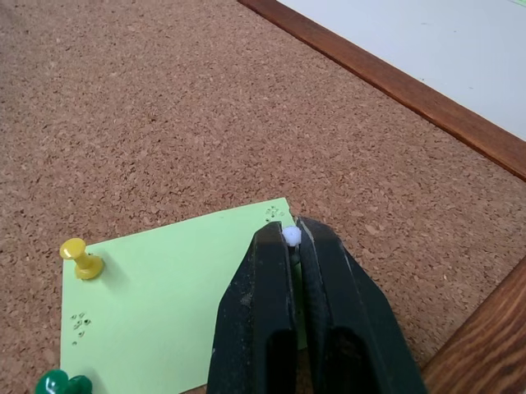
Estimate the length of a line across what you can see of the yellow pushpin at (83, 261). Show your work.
Real size ≈ 1.5 cm
Edges: (64, 242), (98, 276)
Apparent size = sqrt((98 - 64)^2 + (276 - 242)^2) = 48 px
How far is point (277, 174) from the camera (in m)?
0.124
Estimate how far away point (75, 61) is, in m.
0.169
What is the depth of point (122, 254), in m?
0.104
